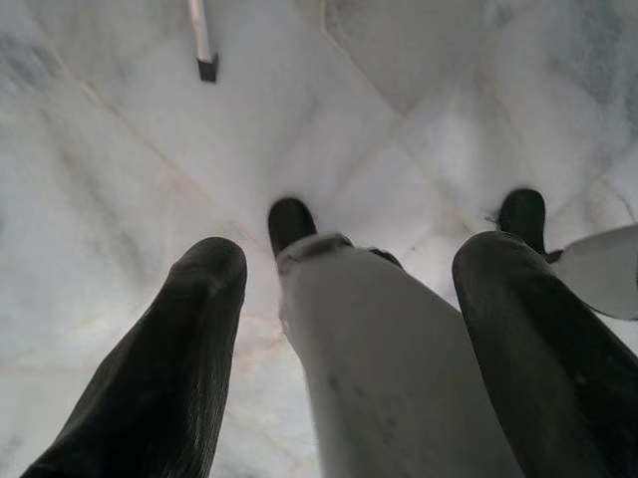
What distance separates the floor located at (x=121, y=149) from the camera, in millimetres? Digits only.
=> 563
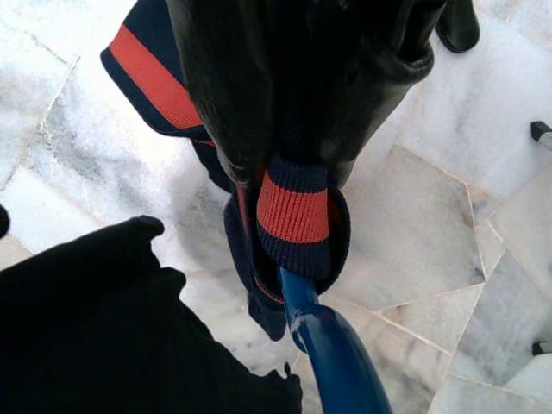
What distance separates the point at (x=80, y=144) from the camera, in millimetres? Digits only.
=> 603
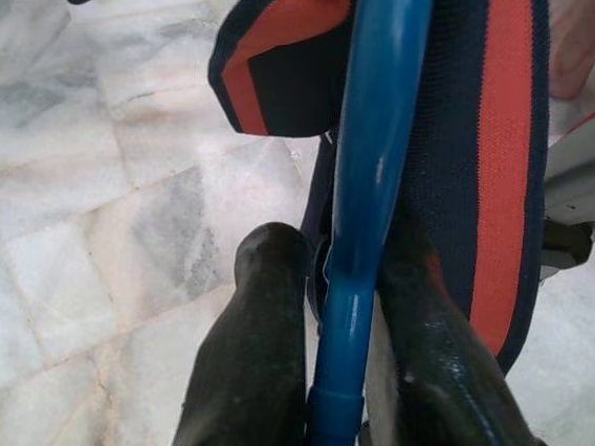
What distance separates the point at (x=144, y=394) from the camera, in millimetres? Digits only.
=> 725
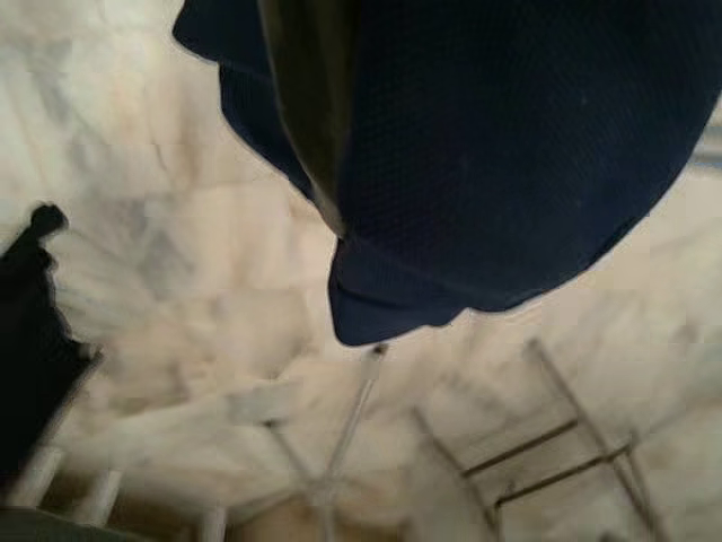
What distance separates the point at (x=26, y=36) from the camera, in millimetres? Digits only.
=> 696
